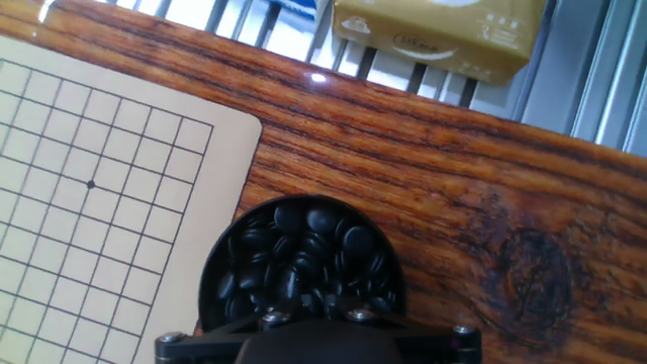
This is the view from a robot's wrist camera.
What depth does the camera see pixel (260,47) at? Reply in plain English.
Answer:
Around 348 millimeters.
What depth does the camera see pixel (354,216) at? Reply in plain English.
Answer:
Around 289 millimeters.
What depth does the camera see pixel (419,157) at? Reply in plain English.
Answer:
Around 337 millimeters.
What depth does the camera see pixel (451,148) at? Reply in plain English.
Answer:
Around 338 millimeters.
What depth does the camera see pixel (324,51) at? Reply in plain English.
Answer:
Around 348 millimeters.
